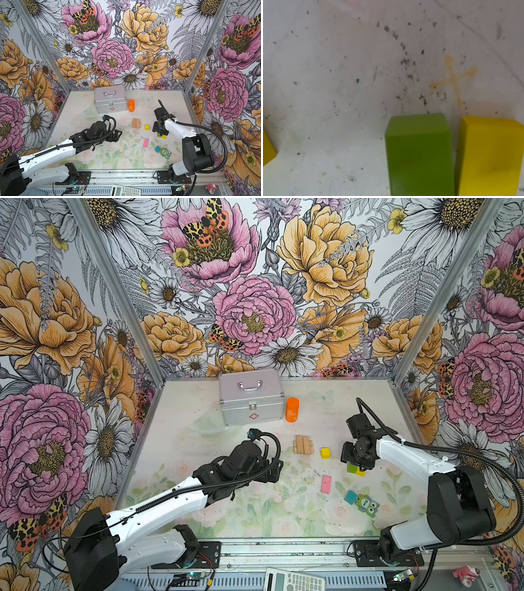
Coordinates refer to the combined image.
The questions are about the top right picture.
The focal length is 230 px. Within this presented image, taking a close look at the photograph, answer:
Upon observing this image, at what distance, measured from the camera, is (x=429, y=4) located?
0.117 metres

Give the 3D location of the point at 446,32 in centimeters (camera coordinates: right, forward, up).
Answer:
(2.7, 11.8, 3.1)

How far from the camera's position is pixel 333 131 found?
0.134 metres

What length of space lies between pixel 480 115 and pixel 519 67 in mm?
31

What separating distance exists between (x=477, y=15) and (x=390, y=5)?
0.044 m

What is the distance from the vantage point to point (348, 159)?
136 mm

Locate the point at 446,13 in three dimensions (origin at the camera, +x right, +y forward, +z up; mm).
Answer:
(27, 117, 40)

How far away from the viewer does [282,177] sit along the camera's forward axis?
0.142 m

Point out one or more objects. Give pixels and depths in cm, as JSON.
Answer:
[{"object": "yellow bar", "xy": [488, 170], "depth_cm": 11.3}, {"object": "green bar", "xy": [418, 185], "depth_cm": 10.3}]

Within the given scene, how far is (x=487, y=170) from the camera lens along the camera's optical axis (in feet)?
0.371

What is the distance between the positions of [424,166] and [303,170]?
7.8cm

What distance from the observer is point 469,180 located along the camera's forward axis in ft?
0.375

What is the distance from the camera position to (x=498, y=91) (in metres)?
0.121

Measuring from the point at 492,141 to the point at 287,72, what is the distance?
0.369ft

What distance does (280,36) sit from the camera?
0.415 ft
